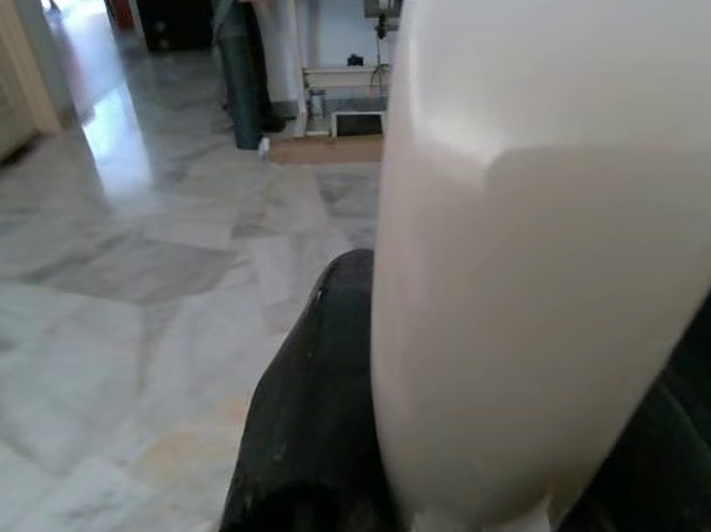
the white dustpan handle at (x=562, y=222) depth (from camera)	6 cm.
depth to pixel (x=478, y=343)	7 cm.
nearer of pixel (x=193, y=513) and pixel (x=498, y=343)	Pixel (x=498, y=343).
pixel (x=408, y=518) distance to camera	7 cm.
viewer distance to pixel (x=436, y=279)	7 cm.
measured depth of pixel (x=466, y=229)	6 cm.
